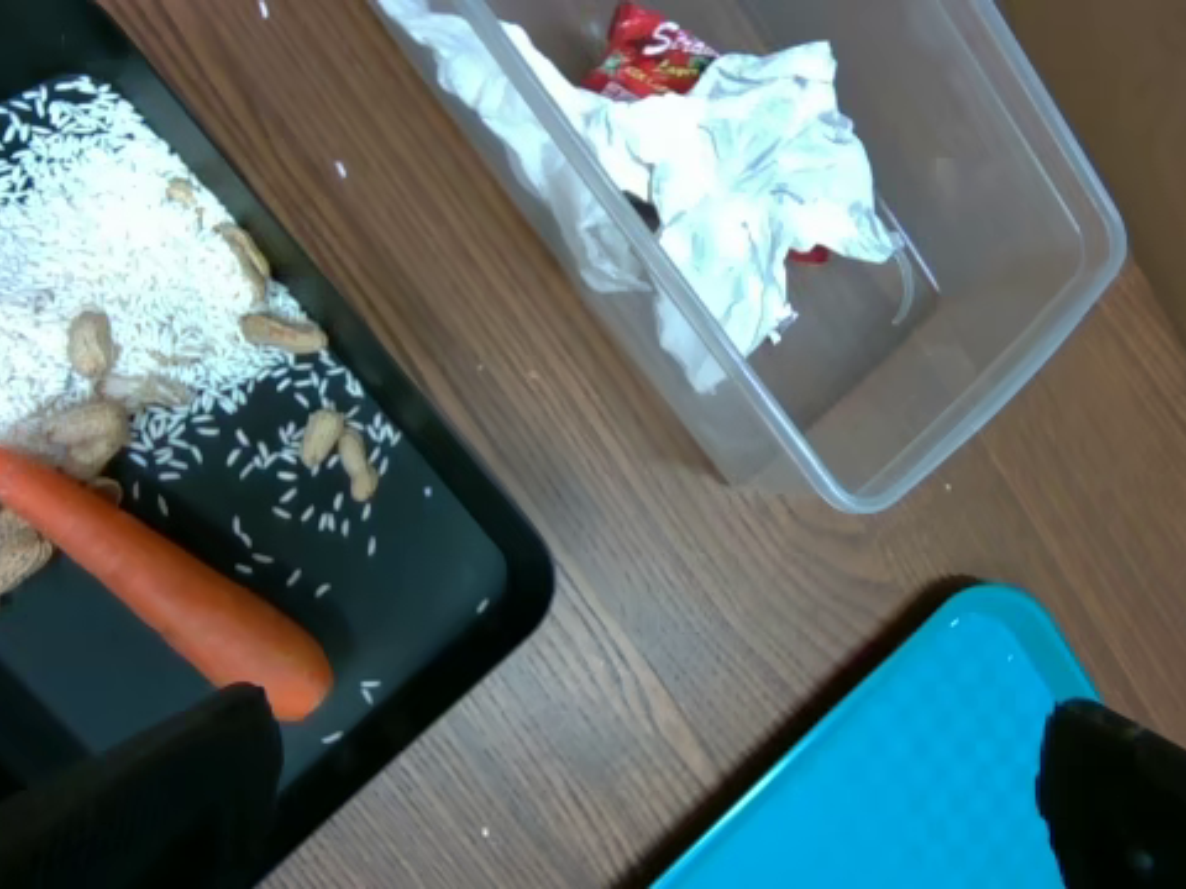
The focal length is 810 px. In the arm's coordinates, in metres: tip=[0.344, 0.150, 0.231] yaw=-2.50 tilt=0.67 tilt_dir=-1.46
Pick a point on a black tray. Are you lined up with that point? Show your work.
Black tray: pixel (25, 687)
Going straight down, the gripper lands at: (433, 594)
Error right in the picture: about -0.131 m
Error up in the picture: about -0.030 m
Picture right, in the arm's axes = (cos(yaw), sin(yaw)) = (cos(-2.50), sin(-2.50)) = (-0.801, -0.598)
Picture up, in the arm's axes = (-sin(yaw), cos(yaw)) = (0.598, -0.801)
Move = error right * picture right + error up * picture up = -0.131 * (-0.801, -0.598) + (-0.030) * (0.598, -0.801) = (0.087, 0.102) m
Target = tip + move = (0.344, 0.150) + (0.087, 0.102) = (0.431, 0.252) m
Distance to move = sqrt(0.087^2 + 0.102^2) = 0.134 m
Lined up (within 0.02 m)? 0.134 >= 0.02, so no
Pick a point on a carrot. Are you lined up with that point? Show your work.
Carrot: pixel (218, 626)
Going straight down, the gripper lands at: (433, 594)
Error right in the picture: about -0.072 m
Error up in the picture: about -0.008 m
Picture right, in the arm's axes = (cos(yaw), sin(yaw)) = (cos(-2.50), sin(-2.50)) = (-0.801, -0.598)
Picture up, in the arm's axes = (-sin(yaw), cos(yaw)) = (0.598, -0.801)
Move = error right * picture right + error up * picture up = -0.072 * (-0.801, -0.598) + (-0.008) * (0.598, -0.801) = (0.053, 0.049) m
Target = tip + move = (0.344, 0.150) + (0.053, 0.049) = (0.397, 0.199) m
Distance to move = sqrt(0.053^2 + 0.049^2) = 0.072 m
Lined up (within 0.02 m)? 0.072 >= 0.02, so no
